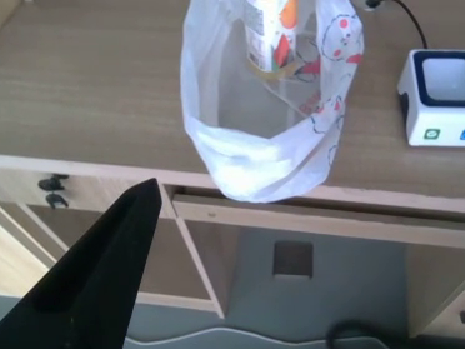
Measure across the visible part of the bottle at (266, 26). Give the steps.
Actual size ~ 6.4 cm
Edge pixels: (245, 26), (295, 26)
Apparent size = 295 - 245 = 50 px
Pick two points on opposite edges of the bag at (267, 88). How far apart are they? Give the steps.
Actual size ~ 18.6 cm
Edge pixels: (181, 88), (349, 88)
Apparent size = 349 - 181 = 168 px
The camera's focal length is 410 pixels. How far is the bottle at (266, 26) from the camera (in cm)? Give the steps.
Distance from the camera = focal length * actual size / apparent size = 410 * 6.4 / 50 = 52.5 cm
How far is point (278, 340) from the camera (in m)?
1.09
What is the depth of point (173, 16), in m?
0.67
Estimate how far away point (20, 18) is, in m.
0.66
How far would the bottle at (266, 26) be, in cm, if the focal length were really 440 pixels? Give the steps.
Distance from the camera = focal length * actual size / apparent size = 440 * 6.4 / 50 = 56.3 cm
